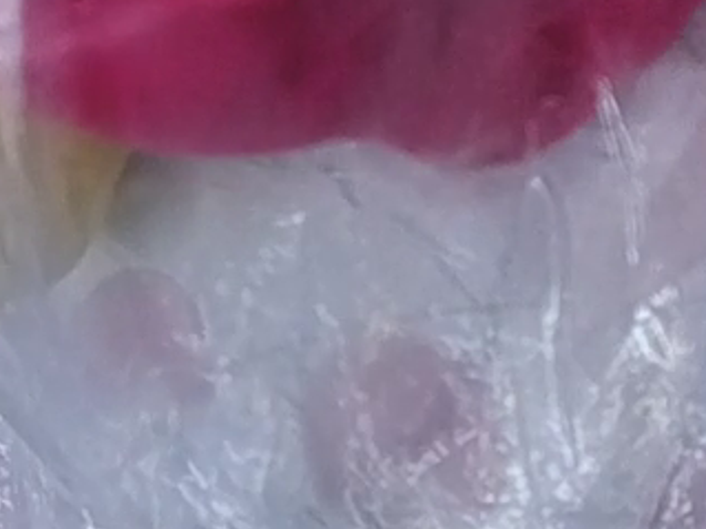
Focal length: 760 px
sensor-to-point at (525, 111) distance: 7 cm.
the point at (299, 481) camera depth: 9 cm.
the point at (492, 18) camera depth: 7 cm.
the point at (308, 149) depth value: 8 cm.
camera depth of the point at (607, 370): 7 cm.
